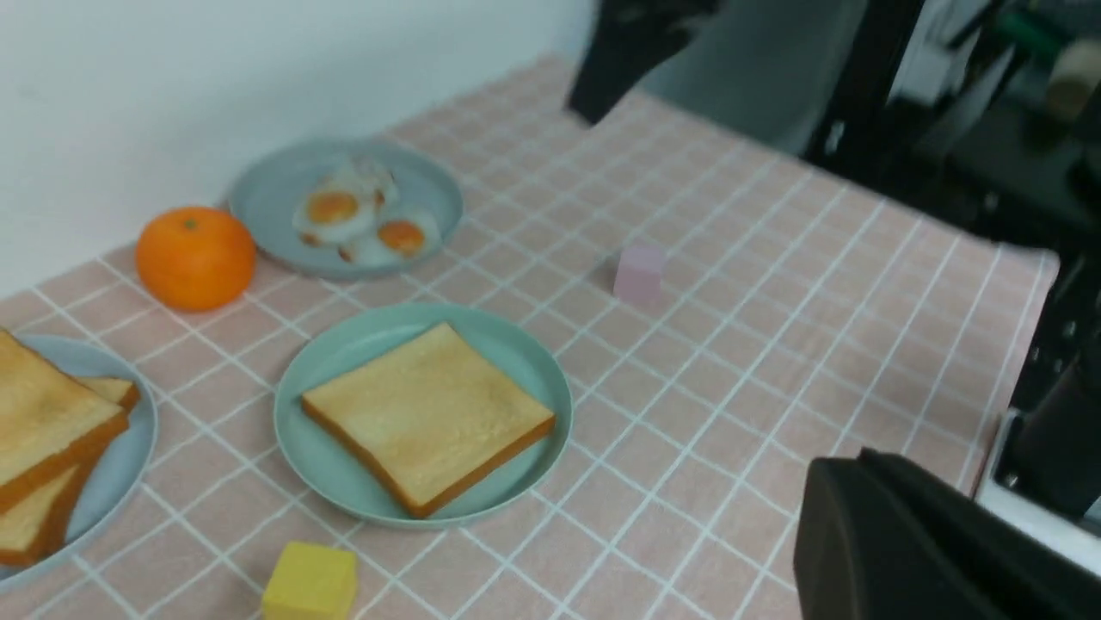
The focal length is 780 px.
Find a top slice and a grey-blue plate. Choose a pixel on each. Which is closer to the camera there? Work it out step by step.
Top slice: at (430, 414), depth ≈ 49.7 cm
Grey-blue plate: at (269, 192), depth ≈ 69.9 cm
Depths: 49.7 < 69.9
Closer: top slice
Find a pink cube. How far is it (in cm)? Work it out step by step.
Pixel: (636, 289)
Opposite edges: (635, 303), (642, 245)
Span in the image = √((642 − 635)² + (303 − 245)²) = 58 px
True span ≈ 5.1 cm
Depth = focal length × true span ÷ span in the image = 780 × 5.1 ÷ 58 = 68.6 cm
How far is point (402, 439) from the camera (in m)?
0.478
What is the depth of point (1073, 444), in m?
0.492
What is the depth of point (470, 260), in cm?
69.0
